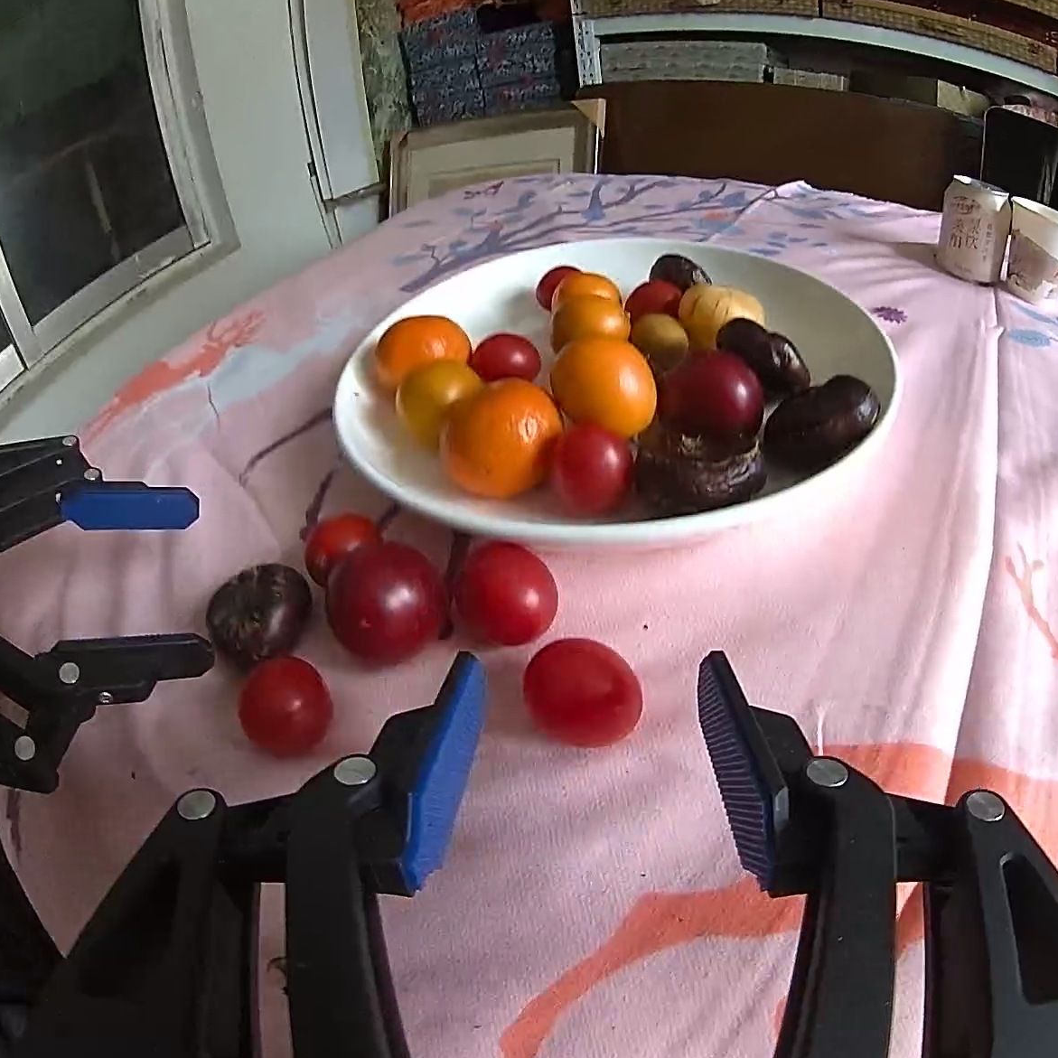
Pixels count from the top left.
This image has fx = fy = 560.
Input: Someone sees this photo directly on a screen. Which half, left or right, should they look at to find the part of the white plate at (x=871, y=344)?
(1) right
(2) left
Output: (1)
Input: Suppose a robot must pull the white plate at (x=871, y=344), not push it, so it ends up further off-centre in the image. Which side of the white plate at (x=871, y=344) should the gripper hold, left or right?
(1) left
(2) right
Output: (2)
